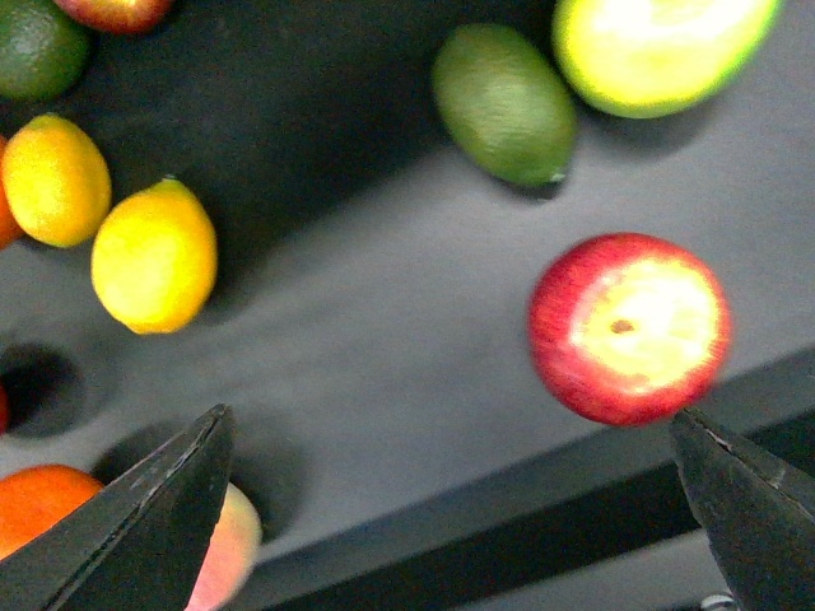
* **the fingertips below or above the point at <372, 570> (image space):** above
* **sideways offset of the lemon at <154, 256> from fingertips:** left by 146 millimeters
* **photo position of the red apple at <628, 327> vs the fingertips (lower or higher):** higher
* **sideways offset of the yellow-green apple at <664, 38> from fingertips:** right by 86 millimeters
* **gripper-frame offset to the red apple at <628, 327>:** right by 75 millimeters, down by 30 millimeters and forward by 86 millimeters
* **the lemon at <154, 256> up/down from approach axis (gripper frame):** down by 41 millimeters
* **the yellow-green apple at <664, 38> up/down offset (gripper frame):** up by 64 millimeters
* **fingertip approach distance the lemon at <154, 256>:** 176 millimeters
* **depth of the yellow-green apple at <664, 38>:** 185 millimeters
